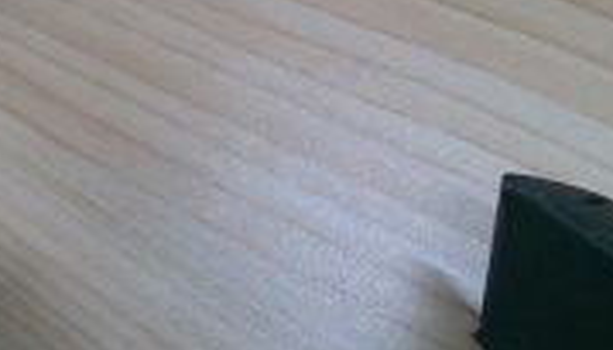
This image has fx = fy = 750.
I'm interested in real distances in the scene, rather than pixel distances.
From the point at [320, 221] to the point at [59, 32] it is 0.056 m.
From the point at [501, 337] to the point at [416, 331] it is 0.012 m.
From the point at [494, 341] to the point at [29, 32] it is 0.088 m.
